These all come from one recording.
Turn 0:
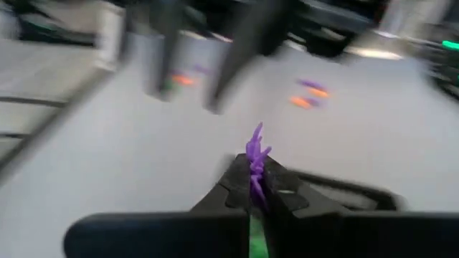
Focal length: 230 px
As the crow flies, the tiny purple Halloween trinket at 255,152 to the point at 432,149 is 38.4 centimetres.
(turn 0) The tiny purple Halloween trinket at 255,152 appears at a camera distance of 10.5 centimetres.
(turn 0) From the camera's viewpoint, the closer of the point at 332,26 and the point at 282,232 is the point at 282,232.
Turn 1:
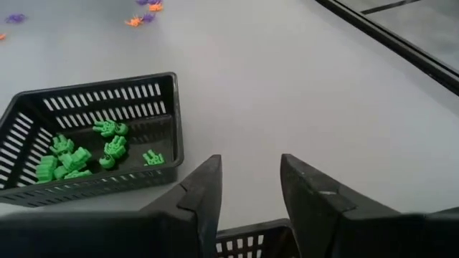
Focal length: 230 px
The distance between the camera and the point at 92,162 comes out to 23.2 centimetres.
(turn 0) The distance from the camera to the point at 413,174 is 30.3 centimetres.
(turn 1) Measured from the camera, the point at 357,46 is 35.9 centimetres away.
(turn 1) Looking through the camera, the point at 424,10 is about 222.4 centimetres away.
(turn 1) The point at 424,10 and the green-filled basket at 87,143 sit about 306.6 centimetres from each other.
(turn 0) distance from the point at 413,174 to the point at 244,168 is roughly 32.5 centimetres
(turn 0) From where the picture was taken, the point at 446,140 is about 36.9 centimetres away.
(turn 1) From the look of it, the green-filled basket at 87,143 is 24.7 centimetres from the camera.
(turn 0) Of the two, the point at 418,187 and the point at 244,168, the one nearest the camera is the point at 244,168.
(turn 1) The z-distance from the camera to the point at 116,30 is 40.1 centimetres.
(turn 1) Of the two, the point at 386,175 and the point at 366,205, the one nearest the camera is the point at 366,205.
